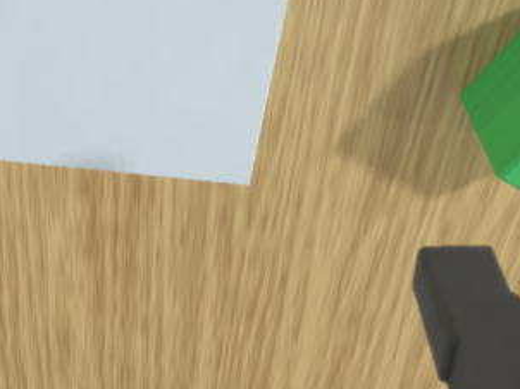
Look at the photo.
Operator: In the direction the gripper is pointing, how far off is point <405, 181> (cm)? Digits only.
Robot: 11.7
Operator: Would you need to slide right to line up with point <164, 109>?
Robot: yes
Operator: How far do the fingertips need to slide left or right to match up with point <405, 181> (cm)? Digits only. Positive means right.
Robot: +8.6
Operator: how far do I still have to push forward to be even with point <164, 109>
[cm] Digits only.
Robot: 5.7
